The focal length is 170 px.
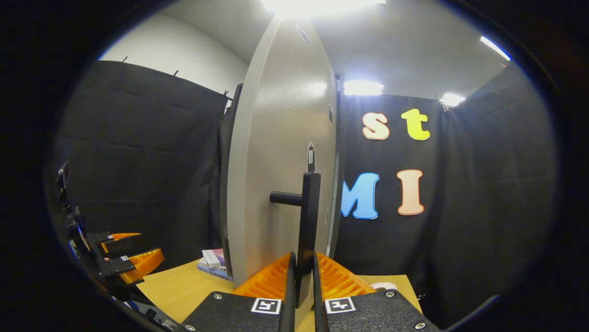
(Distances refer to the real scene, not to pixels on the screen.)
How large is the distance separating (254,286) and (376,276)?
88.3 centimetres

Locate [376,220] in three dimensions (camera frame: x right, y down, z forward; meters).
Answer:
(0.460, 0.342, 0.816)

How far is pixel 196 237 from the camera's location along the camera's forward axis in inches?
36.81

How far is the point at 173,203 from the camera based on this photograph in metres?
0.94

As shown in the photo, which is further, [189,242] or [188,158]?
[188,158]

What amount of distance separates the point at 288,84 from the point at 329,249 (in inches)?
16.77

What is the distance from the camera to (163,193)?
900 millimetres

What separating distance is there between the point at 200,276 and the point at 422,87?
252.0cm

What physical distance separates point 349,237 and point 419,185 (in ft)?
1.77

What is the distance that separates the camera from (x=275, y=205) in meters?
0.14

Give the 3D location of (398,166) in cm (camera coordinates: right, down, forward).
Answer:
(61.7, -0.9, 85.8)

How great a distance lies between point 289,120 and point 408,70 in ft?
6.49

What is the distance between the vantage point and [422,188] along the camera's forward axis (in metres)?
0.76

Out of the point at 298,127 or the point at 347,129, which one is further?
the point at 347,129

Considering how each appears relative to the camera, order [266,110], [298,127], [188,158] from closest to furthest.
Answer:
[266,110], [298,127], [188,158]

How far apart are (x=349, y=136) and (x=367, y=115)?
233mm

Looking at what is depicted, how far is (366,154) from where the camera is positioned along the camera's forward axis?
0.95 metres

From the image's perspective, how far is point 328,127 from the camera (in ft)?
1.12

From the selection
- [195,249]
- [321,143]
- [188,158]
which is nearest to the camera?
[321,143]

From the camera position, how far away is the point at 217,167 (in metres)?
1.12

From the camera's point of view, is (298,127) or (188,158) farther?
(188,158)

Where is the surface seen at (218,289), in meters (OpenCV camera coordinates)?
(-0.308, 0.528, 0.430)

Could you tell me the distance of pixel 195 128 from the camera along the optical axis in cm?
121.0
